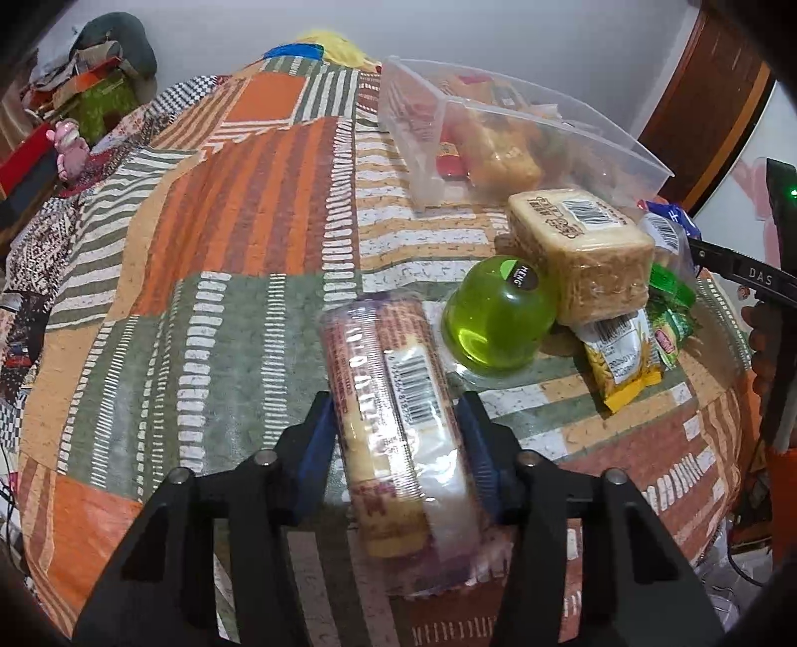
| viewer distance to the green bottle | 0.113 m. |
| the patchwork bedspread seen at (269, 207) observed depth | 0.179 m. |
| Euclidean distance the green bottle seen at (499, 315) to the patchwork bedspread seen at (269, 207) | 0.157 m. |
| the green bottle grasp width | 0.041 m. |
